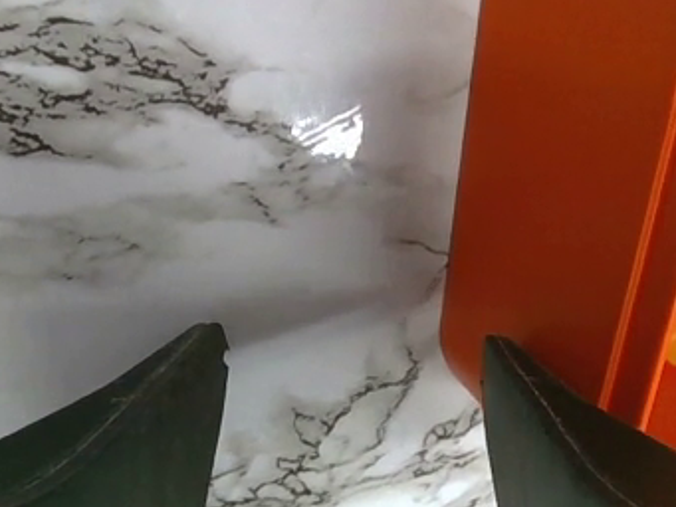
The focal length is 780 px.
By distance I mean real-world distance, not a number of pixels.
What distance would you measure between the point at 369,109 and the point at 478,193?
2.8cm

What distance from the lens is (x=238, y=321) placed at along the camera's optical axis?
0.155 meters

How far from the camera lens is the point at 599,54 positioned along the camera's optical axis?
120 millimetres

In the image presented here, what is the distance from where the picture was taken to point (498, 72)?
0.143 m

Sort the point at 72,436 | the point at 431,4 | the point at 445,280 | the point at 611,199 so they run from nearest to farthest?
1. the point at 72,436
2. the point at 611,199
3. the point at 431,4
4. the point at 445,280

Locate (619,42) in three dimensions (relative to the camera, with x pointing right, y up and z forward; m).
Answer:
(0.043, 0.032, 0.116)

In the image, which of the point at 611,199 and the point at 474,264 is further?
the point at 474,264

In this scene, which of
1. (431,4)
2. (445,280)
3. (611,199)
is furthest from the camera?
(445,280)

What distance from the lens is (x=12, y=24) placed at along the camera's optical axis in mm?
119

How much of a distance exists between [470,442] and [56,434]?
0.123 metres

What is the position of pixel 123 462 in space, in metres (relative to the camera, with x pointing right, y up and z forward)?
(-0.026, -0.025, 0.096)

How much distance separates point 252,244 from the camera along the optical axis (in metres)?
0.149

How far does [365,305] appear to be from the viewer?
165 mm

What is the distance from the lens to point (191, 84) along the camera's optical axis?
13.3 cm

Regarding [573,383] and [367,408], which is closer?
[573,383]

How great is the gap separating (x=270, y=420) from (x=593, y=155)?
88 millimetres

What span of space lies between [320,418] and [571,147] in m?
0.083

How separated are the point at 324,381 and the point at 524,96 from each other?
0.242ft

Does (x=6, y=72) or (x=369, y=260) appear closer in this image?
(x=6, y=72)

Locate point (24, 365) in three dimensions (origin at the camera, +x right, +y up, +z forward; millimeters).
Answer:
(-56, -20, 143)

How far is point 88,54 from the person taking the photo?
0.125 m

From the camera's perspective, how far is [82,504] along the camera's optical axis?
0.083 m

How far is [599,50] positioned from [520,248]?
4.0cm
